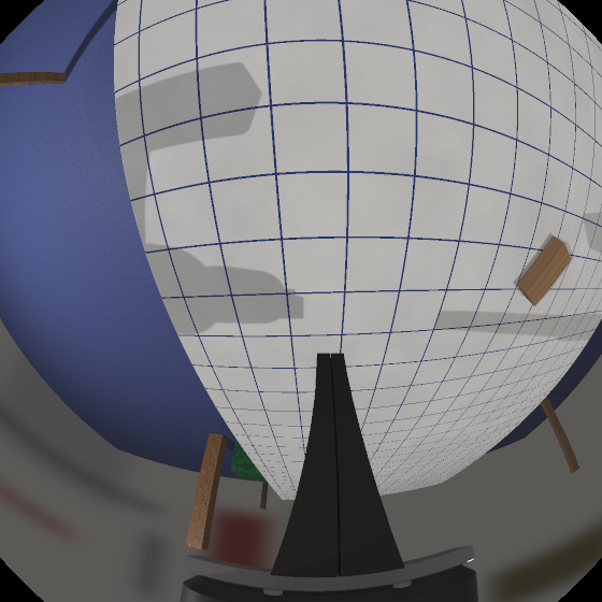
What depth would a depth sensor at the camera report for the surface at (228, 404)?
approximately 9.0 inches
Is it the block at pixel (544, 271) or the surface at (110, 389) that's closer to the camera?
the block at pixel (544, 271)
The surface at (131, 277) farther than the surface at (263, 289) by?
approximately 40.0 inches
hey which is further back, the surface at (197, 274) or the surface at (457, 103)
the surface at (197, 274)
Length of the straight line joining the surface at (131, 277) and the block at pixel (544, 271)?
approximately 60.9 inches
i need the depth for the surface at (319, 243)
approximately 5.1 inches
